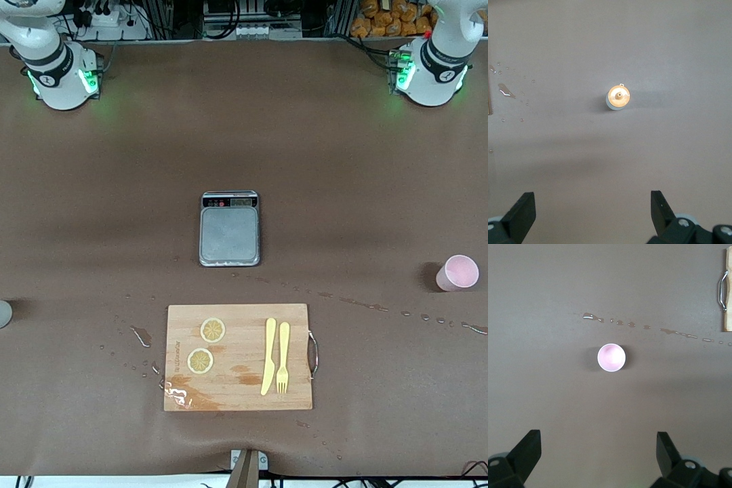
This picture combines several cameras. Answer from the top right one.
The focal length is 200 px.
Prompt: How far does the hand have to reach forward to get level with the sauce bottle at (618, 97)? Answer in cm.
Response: 31.7

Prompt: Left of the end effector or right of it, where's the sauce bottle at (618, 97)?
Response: right

